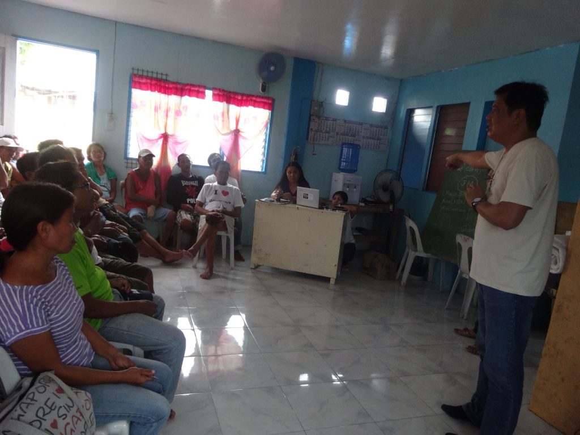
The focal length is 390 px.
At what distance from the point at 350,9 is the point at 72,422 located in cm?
348

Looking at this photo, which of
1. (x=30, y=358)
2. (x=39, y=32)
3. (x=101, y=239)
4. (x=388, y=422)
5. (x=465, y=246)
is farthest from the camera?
(x=39, y=32)

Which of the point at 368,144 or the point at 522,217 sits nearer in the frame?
the point at 522,217

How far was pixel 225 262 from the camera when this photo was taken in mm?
4586

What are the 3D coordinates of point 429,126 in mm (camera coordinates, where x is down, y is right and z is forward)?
(-1208, 1837, 5203)

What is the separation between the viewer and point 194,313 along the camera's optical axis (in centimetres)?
308

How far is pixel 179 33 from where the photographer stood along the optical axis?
4828 millimetres

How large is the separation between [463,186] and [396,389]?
2.72m

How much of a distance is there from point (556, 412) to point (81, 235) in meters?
2.57

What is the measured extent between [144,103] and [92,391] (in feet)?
13.9

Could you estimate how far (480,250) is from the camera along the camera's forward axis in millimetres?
1773

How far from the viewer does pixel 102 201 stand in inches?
132

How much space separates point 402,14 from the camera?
10.9ft

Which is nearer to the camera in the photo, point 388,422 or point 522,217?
point 522,217

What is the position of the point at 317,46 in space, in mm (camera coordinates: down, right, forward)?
(-2013, 324, 4645)

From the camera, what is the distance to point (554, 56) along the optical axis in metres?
3.62

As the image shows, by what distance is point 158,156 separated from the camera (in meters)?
4.94

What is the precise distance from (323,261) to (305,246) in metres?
0.25

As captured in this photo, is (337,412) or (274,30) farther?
(274,30)

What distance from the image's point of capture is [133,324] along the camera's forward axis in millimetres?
1667

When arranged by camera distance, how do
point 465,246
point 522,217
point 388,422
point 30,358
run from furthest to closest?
point 465,246 → point 388,422 → point 522,217 → point 30,358

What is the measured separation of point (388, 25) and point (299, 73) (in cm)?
184

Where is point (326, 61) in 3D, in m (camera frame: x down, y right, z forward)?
(-2.10, 0.49, 5.29)
